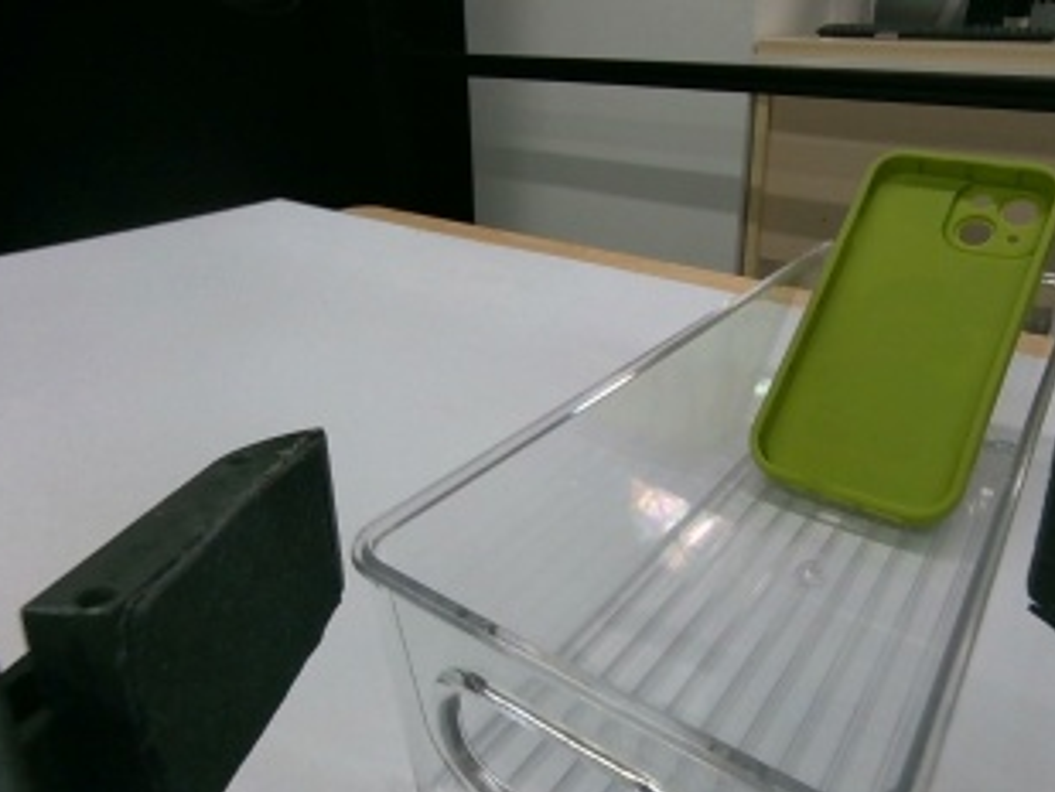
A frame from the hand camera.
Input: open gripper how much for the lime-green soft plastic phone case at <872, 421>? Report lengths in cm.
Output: 7.6
